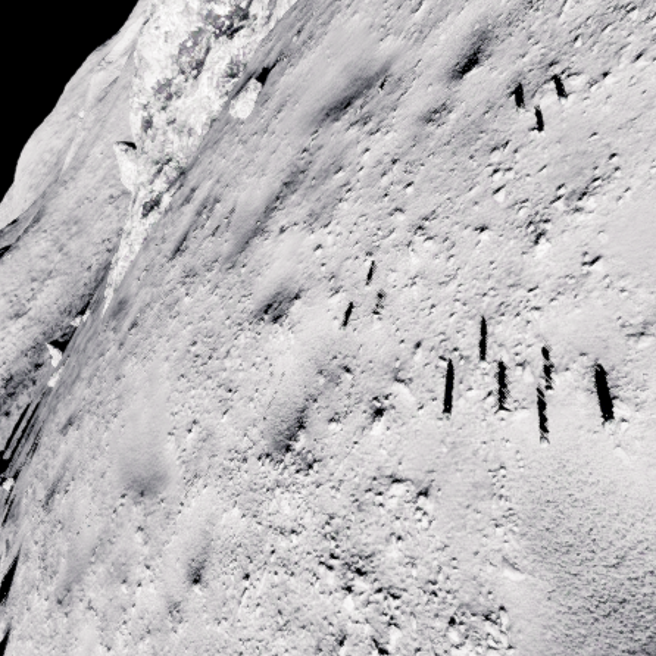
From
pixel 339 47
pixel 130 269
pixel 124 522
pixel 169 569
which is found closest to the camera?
pixel 169 569

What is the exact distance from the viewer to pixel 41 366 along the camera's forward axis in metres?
42.7

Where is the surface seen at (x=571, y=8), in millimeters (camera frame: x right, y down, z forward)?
(1376, -1809, 2362)

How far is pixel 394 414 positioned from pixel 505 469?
2.34 feet

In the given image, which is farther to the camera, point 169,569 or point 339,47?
point 339,47

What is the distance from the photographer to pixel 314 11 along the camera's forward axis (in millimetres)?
5609

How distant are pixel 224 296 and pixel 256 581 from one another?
98.0 inches

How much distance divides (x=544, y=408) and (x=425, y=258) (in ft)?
3.61

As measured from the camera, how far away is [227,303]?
465cm

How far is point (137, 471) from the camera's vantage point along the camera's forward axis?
17.0ft

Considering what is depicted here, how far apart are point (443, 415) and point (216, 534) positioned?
7.69 ft

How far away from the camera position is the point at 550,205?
2.16 m

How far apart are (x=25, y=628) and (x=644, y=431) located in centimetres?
745

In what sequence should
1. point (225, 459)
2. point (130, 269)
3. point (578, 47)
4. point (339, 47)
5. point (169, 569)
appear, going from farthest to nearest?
point (130, 269)
point (339, 47)
point (169, 569)
point (225, 459)
point (578, 47)

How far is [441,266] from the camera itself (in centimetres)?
262

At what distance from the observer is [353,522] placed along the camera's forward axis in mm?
2769

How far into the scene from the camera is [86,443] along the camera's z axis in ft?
22.6

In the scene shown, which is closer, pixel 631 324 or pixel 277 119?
pixel 631 324

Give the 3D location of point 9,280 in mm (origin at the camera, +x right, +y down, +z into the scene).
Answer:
(-44167, -7171, 69704)

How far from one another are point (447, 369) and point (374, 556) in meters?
1.05

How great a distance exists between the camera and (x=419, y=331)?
2655 mm

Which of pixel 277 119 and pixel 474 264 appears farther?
pixel 277 119

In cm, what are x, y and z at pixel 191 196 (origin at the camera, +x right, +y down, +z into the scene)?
(-202, -200, 707)
